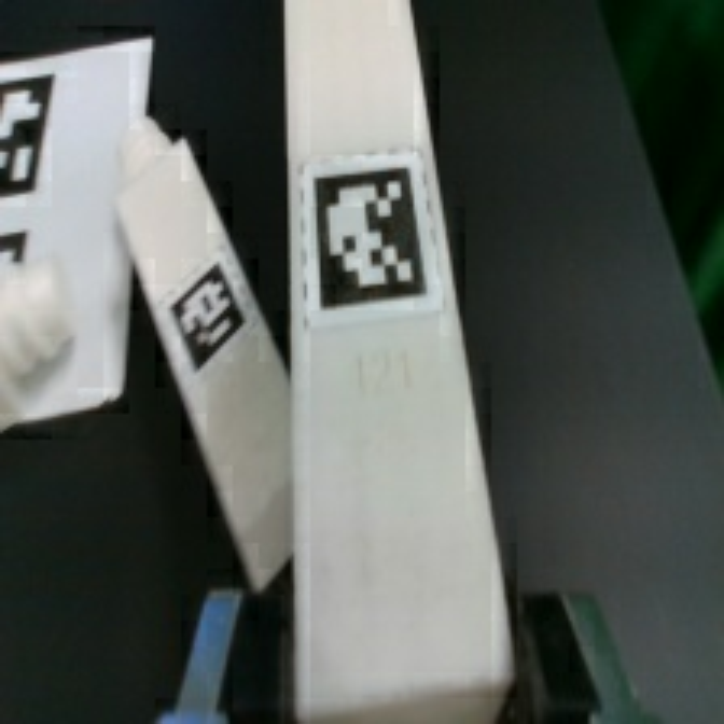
* **closer to camera (the surface at [240, 492] vs the surface at [260, 121]):** The surface at [240, 492].
* **shallower of the surface at [66, 269] and the surface at [40, 660]:** The surface at [40, 660].
* **the surface at [570, 328] depth:** 8.5 inches.
* **camera range to the surface at [40, 618]:** 7.2 inches.
